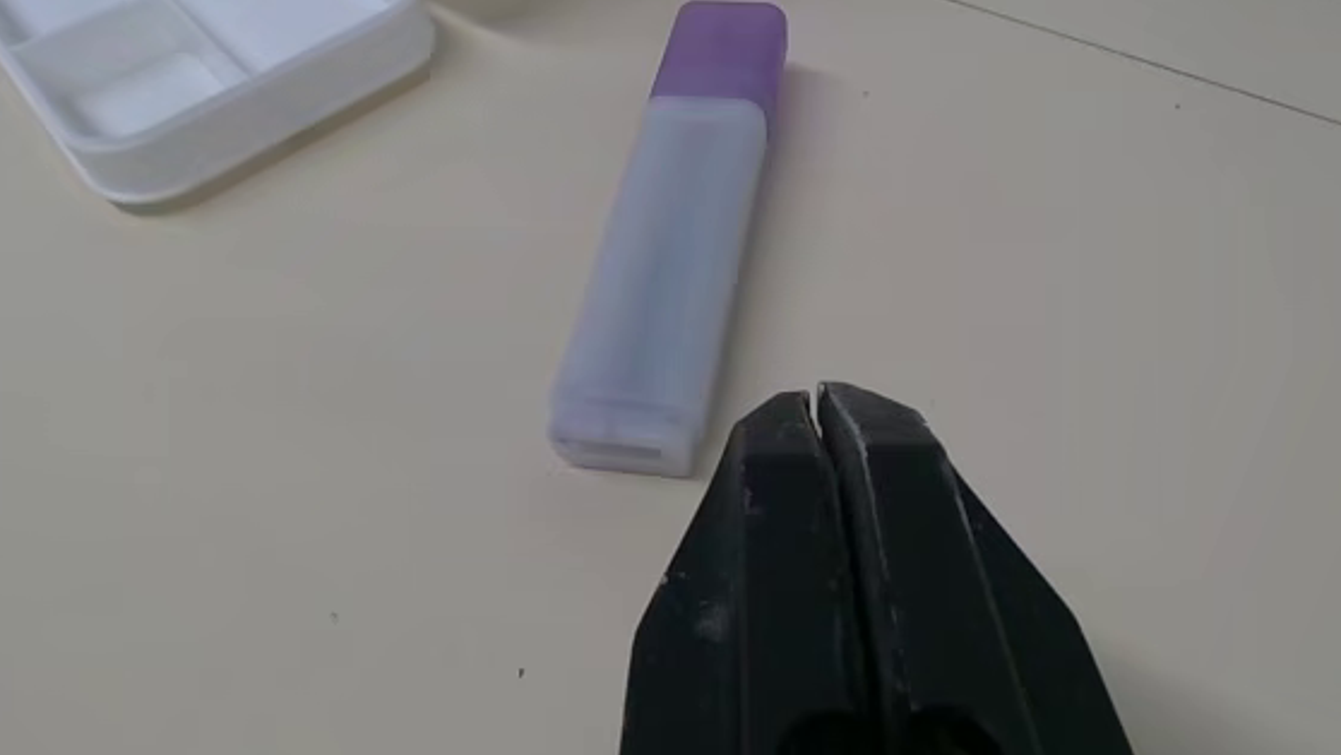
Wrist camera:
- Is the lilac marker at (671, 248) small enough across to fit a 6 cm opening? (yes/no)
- Yes
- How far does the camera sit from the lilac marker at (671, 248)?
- Roughly 7 in
